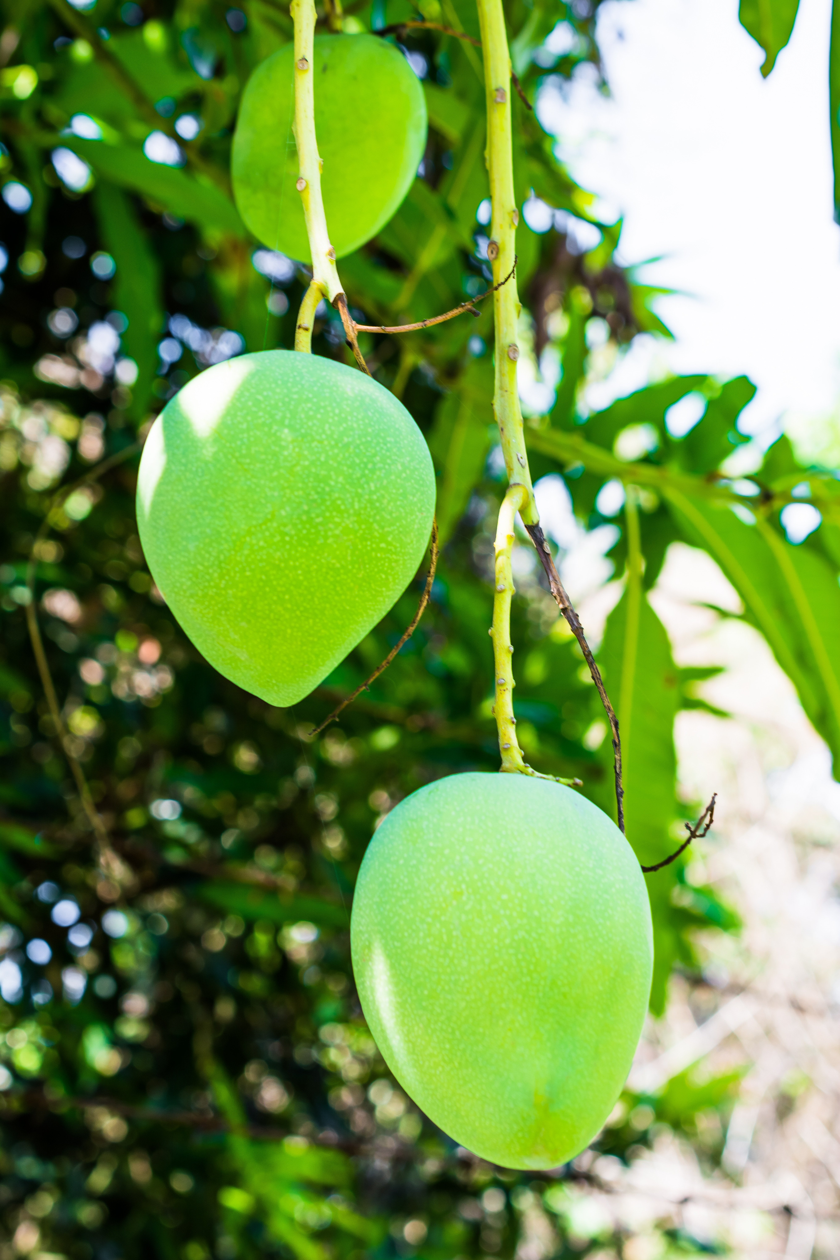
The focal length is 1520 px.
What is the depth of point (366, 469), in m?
0.418
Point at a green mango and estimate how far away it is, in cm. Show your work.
Location: (505, 961)
Edges: (475, 772), (535, 1166)
Size in pixels = sqrt((535 - 475)^2 + (1166 - 772)^2) = 399 px
Actual size: about 10.9 cm
Depth = focal length * actual size / size in pixels = 1520 * 10.9 / 399 = 41.5 cm
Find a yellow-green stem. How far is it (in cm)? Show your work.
Location: (503, 631)
Edges: (505, 770), (513, 485)
Size in pixels = sqrt((513 - 505)^2 + (770 - 485)^2) = 285 px
Actual size: about 8.1 cm
Depth = focal length * actual size / size in pixels = 1520 * 8.1 / 285 = 43.2 cm
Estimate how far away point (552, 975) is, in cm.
40.9
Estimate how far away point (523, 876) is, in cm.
41.2
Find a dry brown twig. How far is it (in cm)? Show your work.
Location: (586, 656)
Edges: (538, 525), (624, 828)
Size in pixels = sqrt((624 - 538)^2 + (828 - 525)^2) = 315 px
Actual size: about 8.8 cm
Depth = focal length * actual size / size in pixels = 1520 * 8.8 / 315 = 42.5 cm
